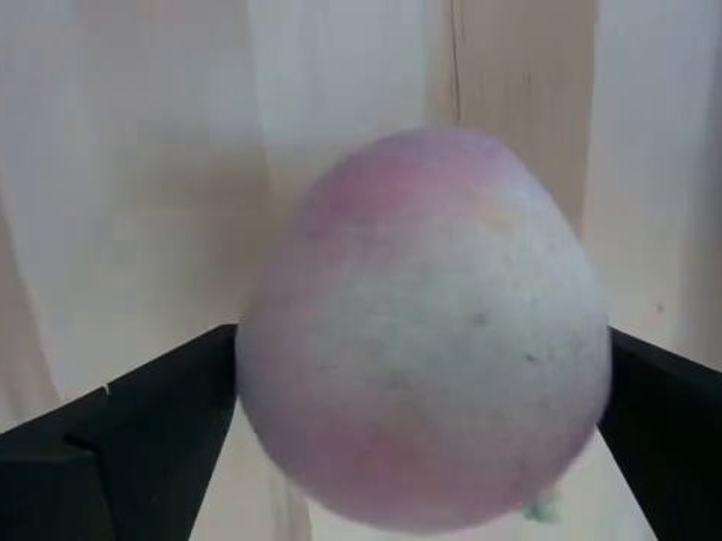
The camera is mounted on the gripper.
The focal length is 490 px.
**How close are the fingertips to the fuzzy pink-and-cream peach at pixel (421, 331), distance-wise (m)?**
0.035 meters, roughly.

